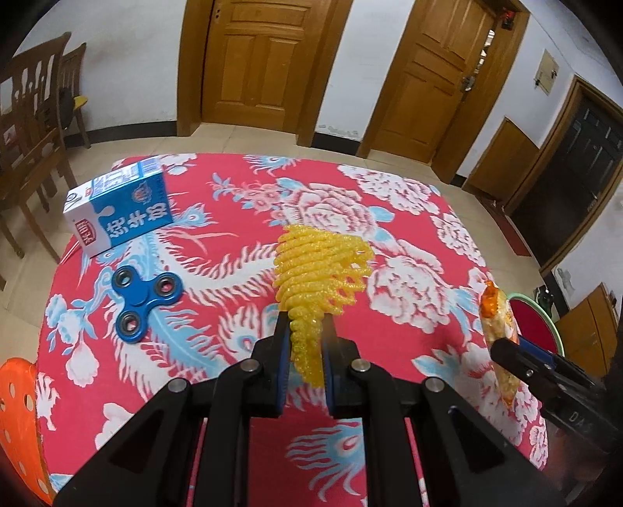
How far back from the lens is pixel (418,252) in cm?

27.8

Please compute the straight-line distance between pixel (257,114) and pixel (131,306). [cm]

182.5

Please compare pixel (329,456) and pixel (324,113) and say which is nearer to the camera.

pixel (329,456)

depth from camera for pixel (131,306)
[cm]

15.1

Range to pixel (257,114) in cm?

156.1

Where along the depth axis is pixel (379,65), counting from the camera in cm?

111.7

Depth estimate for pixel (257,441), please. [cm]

12.4

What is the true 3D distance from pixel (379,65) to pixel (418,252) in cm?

151.6

